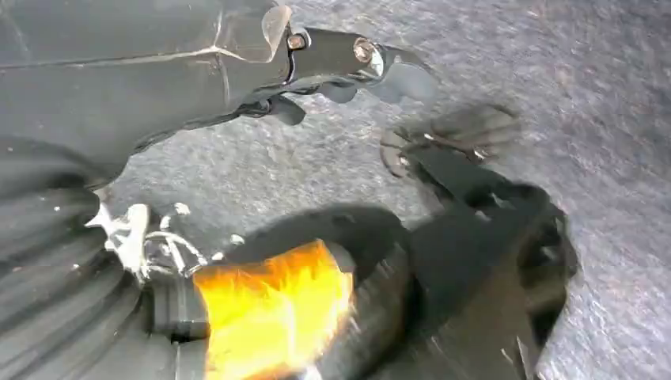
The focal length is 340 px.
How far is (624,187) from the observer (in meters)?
0.60

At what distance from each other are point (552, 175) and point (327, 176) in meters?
0.48

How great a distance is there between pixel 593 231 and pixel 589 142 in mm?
178

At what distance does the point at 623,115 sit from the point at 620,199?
151 millimetres

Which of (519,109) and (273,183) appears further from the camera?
(273,183)

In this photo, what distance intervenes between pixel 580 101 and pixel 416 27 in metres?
0.32

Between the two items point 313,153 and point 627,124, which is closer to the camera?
point 627,124

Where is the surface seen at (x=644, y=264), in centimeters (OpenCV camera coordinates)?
(56.4, 12.9, 63.3)

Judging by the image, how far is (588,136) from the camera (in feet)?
1.94

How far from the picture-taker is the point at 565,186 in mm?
639

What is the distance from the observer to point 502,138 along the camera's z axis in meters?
0.65

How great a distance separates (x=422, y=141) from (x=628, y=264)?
0.46 m

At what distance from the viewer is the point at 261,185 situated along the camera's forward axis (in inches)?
36.12

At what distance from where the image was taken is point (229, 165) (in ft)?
3.05

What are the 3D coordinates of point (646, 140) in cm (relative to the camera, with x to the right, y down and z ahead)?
(50.1, -9.2, 55.9)

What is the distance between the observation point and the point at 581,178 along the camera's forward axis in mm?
622

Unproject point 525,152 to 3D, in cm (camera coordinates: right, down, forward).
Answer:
(34.4, -8.3, 64.4)

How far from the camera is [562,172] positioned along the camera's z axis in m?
0.63

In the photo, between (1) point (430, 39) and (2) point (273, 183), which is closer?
(1) point (430, 39)

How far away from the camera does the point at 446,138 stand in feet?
2.28

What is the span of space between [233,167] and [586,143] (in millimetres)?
803
